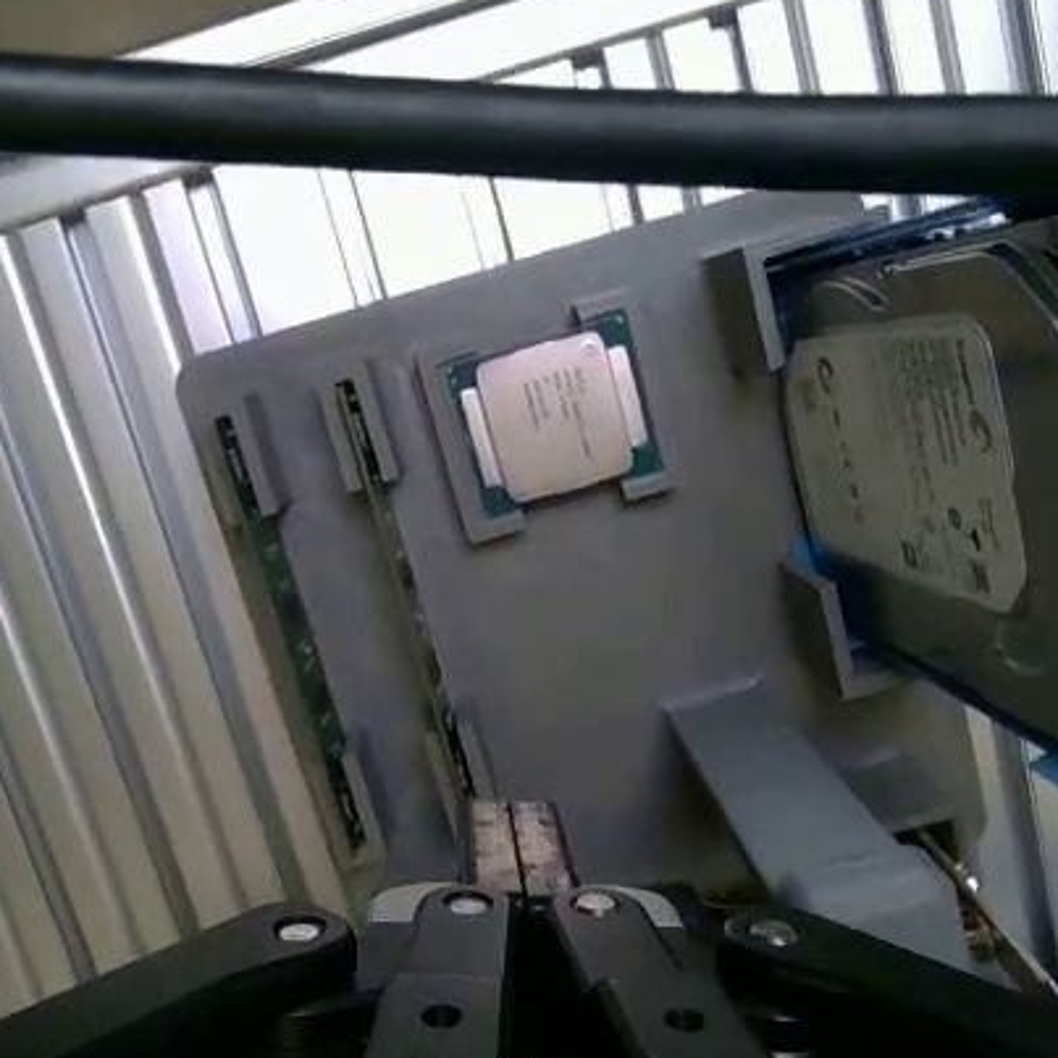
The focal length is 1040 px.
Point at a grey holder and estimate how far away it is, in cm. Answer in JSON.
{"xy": [605, 660], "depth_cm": 32.2}
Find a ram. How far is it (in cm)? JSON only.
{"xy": [421, 620], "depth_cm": 31.7}
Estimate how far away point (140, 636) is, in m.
0.331
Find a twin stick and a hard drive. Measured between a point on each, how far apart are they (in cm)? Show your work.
Twin stick: at (295, 636), depth ~ 30.7 cm
Hard drive: at (980, 500), depth ~ 20.2 cm
Difference in the image plane ~ 15.2 cm
Depth difference = 30.7 - 20.2 = 10.5 cm
Total distance = sqrt(difference in the image plane**2 + depth difference**2) = sqrt(15.2**2 + 10.5**2) = 18.5 cm
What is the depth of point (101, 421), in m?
0.318
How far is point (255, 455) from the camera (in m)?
0.290
